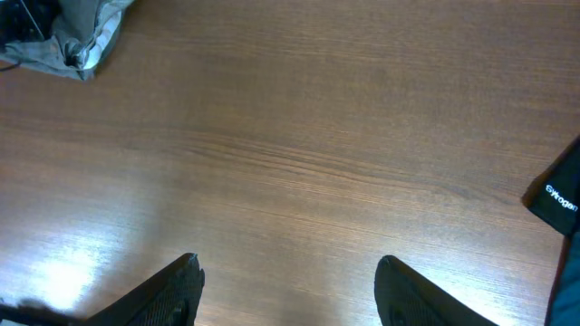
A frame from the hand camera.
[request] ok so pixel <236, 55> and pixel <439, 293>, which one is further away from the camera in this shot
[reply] pixel <236, 55>
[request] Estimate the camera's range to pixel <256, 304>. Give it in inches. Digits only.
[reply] 17.9
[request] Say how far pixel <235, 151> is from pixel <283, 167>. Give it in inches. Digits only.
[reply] 3.2
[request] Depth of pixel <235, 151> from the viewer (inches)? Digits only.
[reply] 18.2
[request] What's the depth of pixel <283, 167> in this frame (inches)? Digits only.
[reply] 17.7
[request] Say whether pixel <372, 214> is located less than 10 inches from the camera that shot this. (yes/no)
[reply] no
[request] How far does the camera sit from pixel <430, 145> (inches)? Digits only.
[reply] 16.4
